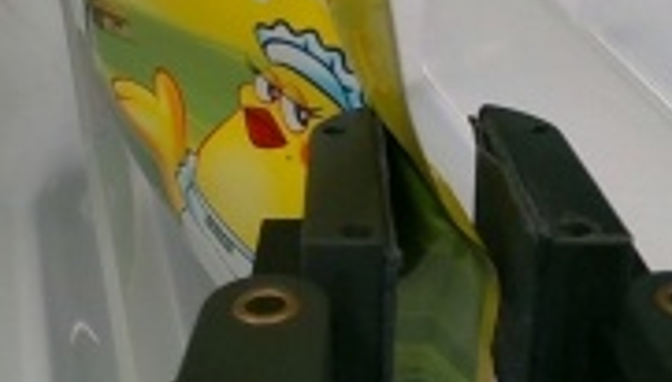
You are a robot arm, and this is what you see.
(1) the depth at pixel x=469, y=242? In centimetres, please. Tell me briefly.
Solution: Roughly 8.8 centimeters.
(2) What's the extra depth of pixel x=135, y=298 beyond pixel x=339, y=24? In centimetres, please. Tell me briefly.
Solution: The gap is 11.7 centimeters.
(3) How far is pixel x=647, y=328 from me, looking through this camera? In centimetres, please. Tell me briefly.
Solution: Somewhere near 6.4 centimeters.
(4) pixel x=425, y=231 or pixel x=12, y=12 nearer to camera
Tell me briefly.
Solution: Pixel x=425, y=231 is nearer.
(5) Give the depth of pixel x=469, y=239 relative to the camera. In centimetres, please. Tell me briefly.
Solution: About 8.8 centimeters from the camera.
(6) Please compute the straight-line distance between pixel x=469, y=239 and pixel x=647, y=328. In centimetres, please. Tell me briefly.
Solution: Estimated: 2.7 centimeters.
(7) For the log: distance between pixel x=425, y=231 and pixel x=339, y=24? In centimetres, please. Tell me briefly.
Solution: It's about 2.5 centimeters.
